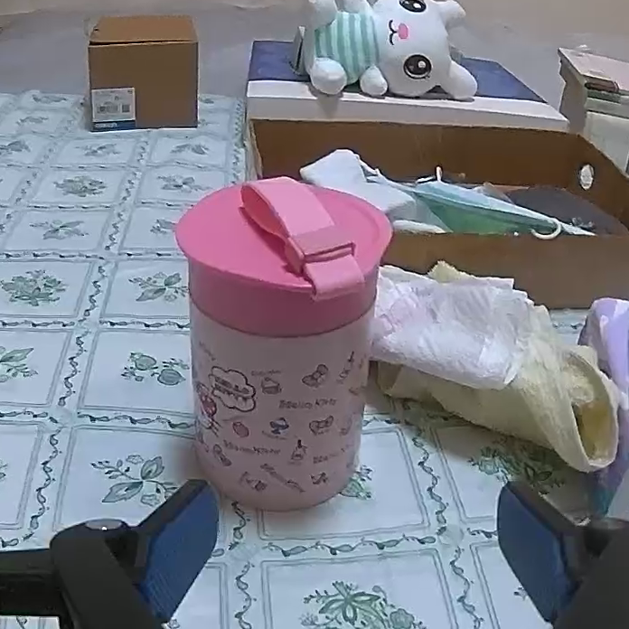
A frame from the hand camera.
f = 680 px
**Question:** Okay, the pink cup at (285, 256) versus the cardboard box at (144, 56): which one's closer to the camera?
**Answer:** The pink cup.

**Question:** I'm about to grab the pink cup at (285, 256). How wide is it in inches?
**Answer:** 3.0 inches.

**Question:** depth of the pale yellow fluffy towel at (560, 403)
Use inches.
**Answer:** 12.8 inches.

